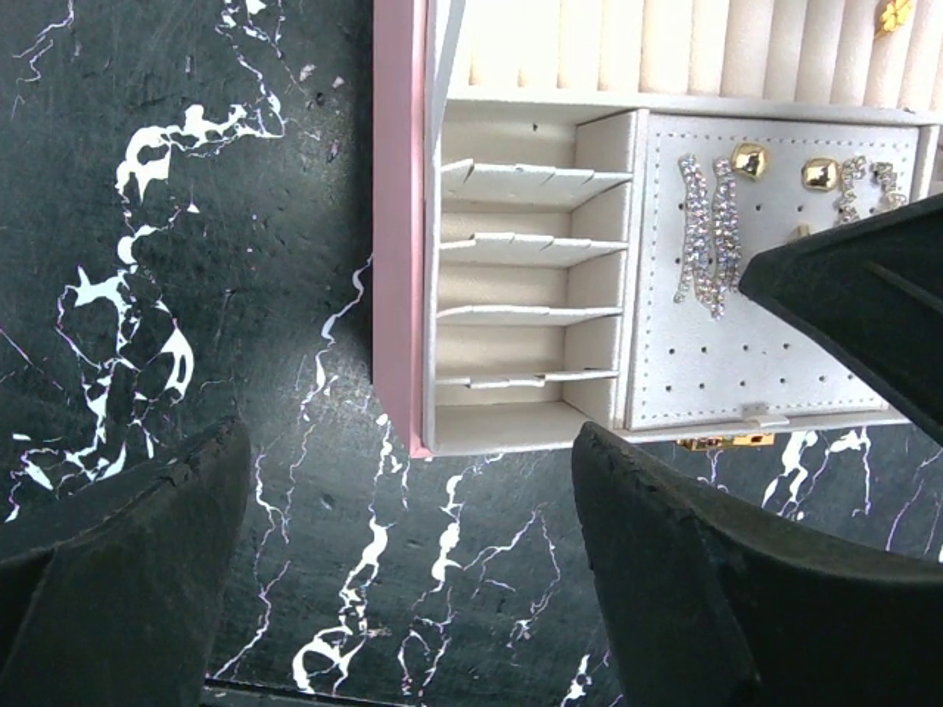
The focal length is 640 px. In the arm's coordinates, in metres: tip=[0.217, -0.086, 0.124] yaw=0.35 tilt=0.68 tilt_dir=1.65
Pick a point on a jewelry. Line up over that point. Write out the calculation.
Jewelry: pixel (883, 170)
Spot straight below the gripper: (351, 341)
Gap right in the picture ≈ 0.166 m
Gap up in the picture ≈ 0.066 m
Picture right, in the arm's axes = (cos(yaw), sin(yaw)) = (cos(0.35), sin(0.35)) = (0.939, 0.343)
Picture up, in the arm's axes = (-sin(yaw), cos(yaw)) = (-0.343, 0.939)
Move = gap right × picture right + gap up × picture up = 0.166 × (0.939, 0.343) + 0.066 × (-0.343, 0.939) = (0.133, 0.119) m
Goal = tip + move = (0.217, -0.086) + (0.133, 0.119) = (0.350, 0.033) m
Distance to move = √(0.133² + 0.119²) = 0.178 m
Lined up before the move (within 0.02 m)? 0.178 ≥ 0.02, so no
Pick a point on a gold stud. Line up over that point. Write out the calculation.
Gold stud: pixel (749, 161)
Spot straight below the gripper: (351, 341)
Gap right in the picture ≈ 0.114 m
Gap up in the picture ≈ 0.068 m
Picture right, in the arm's axes = (cos(yaw), sin(yaw)) = (cos(0.35), sin(0.35)) = (0.939, 0.343)
Picture up, in the arm's axes = (-sin(yaw), cos(yaw)) = (-0.343, 0.939)
Move = gap right × picture right + gap up × picture up = 0.114 × (0.939, 0.343) + 0.068 × (-0.343, 0.939) = (0.084, 0.103) m
Goal = tip + move = (0.217, -0.086) + (0.084, 0.103) = (0.301, 0.017) m
Distance to move = √(0.084² + 0.103²) = 0.133 m
Lined up before the move (within 0.02 m)? 0.133 ≥ 0.02, so no
